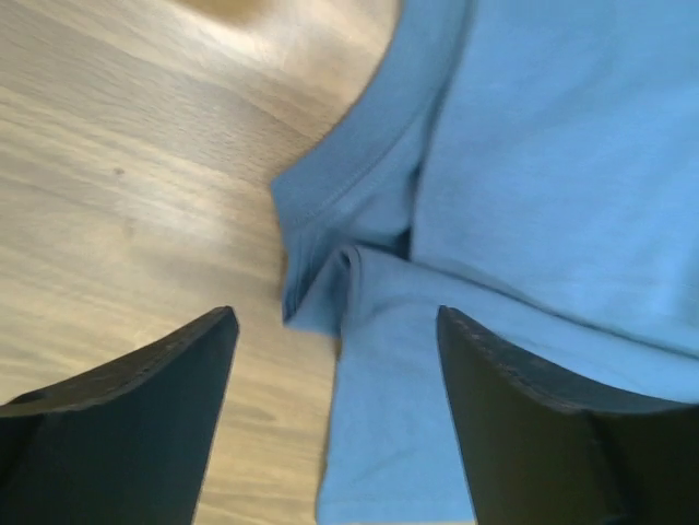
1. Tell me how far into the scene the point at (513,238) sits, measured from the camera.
~0.213 meters
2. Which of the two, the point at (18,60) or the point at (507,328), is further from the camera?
the point at (507,328)
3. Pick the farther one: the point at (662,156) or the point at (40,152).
the point at (662,156)
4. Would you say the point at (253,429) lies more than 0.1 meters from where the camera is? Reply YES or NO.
YES
